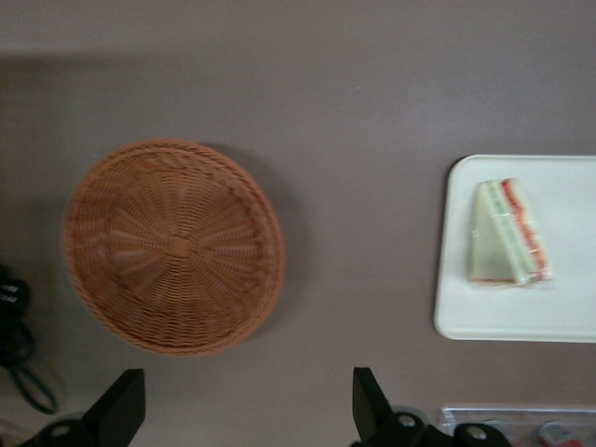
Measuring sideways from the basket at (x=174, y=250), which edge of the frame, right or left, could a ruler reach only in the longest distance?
right
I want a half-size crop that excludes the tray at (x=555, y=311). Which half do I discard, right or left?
right
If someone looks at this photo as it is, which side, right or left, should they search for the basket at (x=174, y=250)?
left
